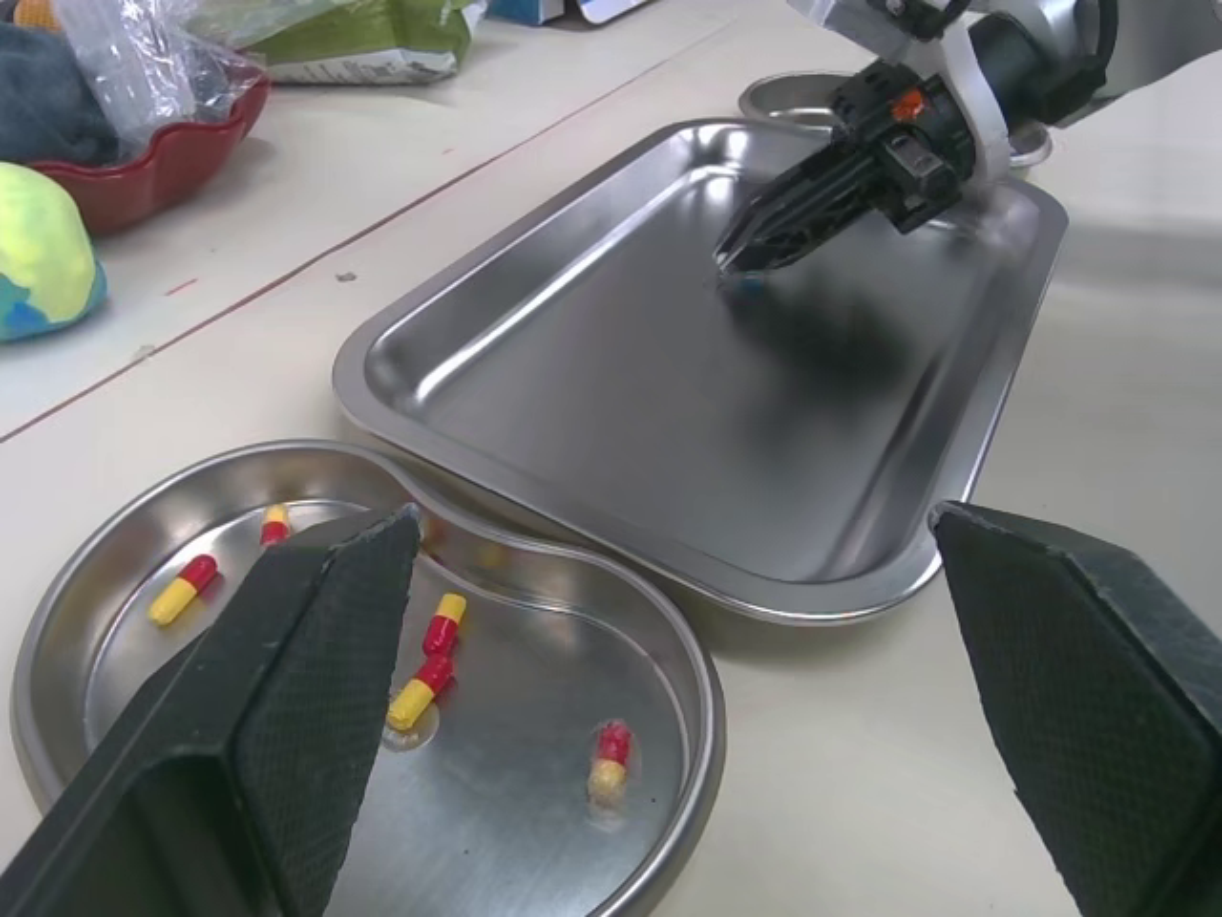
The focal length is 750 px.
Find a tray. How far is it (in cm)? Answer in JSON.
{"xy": [760, 444], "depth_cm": 26.2}
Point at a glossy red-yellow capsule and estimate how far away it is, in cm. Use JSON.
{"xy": [197, 574], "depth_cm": 21.2}
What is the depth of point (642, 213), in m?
0.385
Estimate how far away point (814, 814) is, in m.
0.168
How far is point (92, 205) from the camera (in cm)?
33.3
